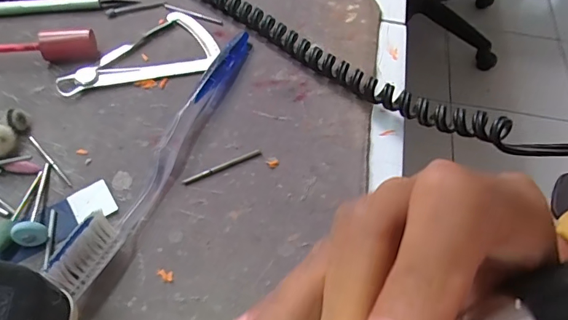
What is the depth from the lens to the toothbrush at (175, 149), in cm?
23.4
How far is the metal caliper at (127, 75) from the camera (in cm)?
28.2
